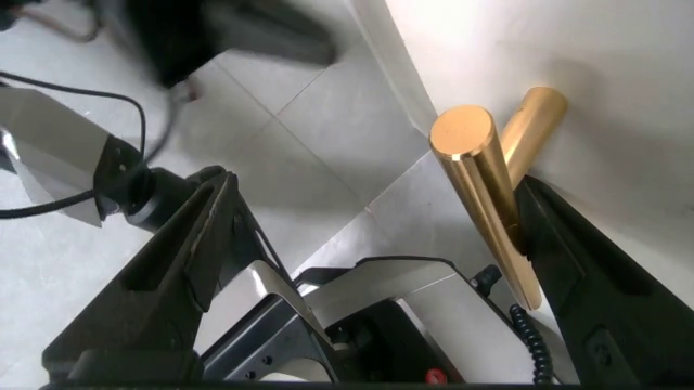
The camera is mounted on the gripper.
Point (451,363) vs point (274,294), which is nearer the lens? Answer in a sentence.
Point (274,294) sits closer.

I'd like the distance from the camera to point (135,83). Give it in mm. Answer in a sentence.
Its depth is about 630 mm.

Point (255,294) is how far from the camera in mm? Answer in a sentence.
The camera is 394 mm from point (255,294).

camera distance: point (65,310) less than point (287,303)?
No

